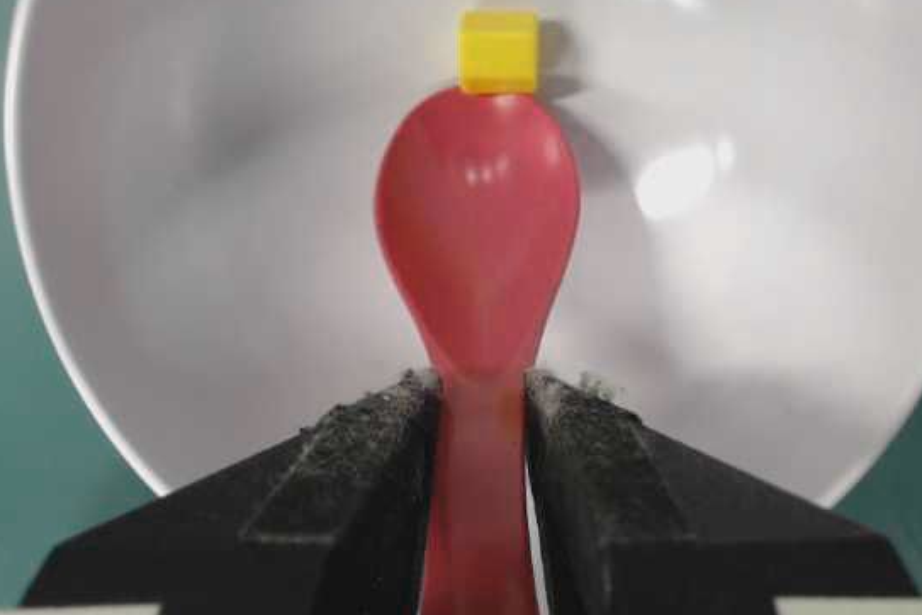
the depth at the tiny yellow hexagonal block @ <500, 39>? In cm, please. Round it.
Its depth is about 19 centimetres.
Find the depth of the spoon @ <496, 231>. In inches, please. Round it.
Around 7 inches.
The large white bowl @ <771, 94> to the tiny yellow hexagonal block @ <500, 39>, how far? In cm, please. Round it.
About 5 centimetres.
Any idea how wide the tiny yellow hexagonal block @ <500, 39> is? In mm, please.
Maybe 14 millimetres.
